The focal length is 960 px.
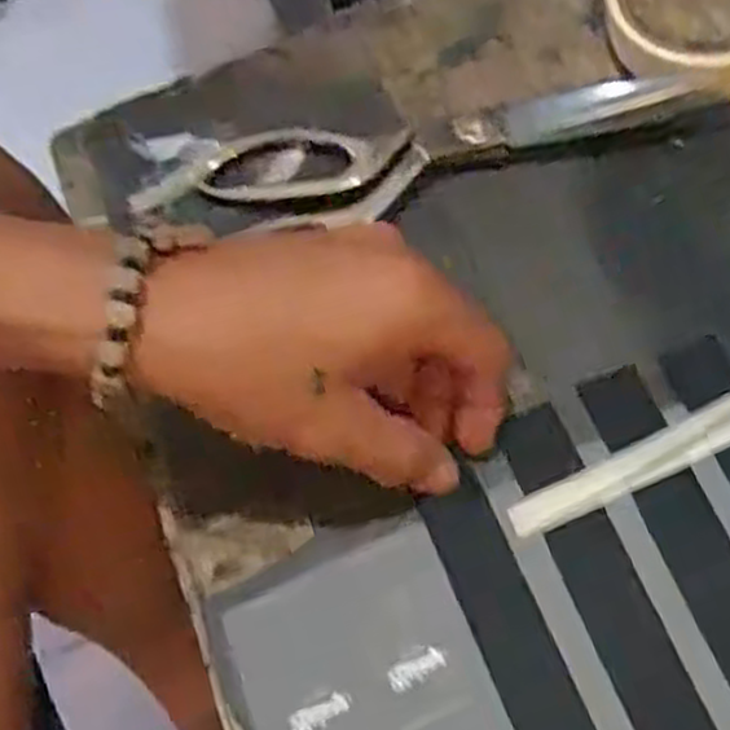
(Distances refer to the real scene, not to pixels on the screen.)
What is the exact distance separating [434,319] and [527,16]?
8.22 inches

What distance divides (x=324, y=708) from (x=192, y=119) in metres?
0.27

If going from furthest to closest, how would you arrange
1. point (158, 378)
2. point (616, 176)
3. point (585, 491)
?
point (616, 176) → point (585, 491) → point (158, 378)

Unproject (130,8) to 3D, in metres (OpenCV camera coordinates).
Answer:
(-0.251, -0.393, 1.133)

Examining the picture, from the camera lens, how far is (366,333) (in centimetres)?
30.9

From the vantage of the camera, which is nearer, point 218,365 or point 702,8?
point 218,365

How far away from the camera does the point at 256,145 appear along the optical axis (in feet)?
1.48

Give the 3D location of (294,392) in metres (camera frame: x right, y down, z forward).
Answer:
(-0.021, 0.009, 0.309)

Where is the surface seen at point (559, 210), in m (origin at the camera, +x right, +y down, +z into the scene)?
(0.084, -0.067, 0.408)

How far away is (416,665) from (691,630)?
0.345ft

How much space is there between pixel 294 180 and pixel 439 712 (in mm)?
233

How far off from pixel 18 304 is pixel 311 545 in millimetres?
139

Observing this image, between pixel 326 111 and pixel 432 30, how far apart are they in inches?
2.55

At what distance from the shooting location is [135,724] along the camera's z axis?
2.271 ft

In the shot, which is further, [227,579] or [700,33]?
[700,33]

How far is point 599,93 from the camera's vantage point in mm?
415

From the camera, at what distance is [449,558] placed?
14.01 inches

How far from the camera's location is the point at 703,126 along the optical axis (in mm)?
402

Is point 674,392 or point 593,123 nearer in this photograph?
point 674,392

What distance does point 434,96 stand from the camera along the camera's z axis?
0.45 meters

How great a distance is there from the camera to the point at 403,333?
31.1 centimetres

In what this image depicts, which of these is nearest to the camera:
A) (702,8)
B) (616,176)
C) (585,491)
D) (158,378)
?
(158,378)

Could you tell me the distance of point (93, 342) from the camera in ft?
0.96
